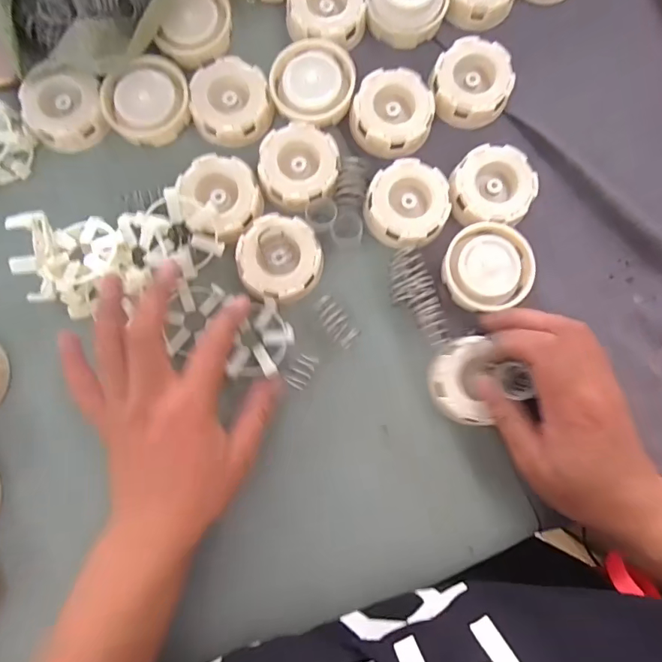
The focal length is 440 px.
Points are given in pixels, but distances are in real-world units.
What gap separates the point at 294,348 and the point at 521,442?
0.165 m

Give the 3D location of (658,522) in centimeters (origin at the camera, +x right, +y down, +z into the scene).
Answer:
(19.5, 11.4, 25.9)

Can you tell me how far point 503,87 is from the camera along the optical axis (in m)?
0.326

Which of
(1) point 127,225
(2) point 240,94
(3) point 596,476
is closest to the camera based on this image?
(3) point 596,476

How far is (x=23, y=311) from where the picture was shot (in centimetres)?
32.5

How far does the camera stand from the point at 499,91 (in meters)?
0.326

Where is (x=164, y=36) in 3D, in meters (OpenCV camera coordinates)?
(-0.124, -0.220, 0.326)

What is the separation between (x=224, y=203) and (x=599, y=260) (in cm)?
29.1

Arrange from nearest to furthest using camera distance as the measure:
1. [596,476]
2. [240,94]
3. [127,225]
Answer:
[596,476]
[127,225]
[240,94]

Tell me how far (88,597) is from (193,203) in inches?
10.17

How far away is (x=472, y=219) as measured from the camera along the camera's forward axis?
328 millimetres

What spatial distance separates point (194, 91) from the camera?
1.057 ft

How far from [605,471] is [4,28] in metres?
0.478

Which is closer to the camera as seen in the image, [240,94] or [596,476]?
[596,476]

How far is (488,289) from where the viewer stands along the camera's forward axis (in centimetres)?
31.4

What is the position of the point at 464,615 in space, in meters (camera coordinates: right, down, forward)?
(0.069, 0.146, 0.224)

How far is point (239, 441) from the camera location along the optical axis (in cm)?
28.7

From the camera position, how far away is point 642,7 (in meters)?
0.361

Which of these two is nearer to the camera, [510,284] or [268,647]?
[268,647]

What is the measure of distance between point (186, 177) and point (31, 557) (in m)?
0.294

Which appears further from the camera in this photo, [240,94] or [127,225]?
[240,94]

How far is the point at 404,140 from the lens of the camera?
32.5 centimetres

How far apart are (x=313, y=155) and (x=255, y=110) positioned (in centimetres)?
5.4
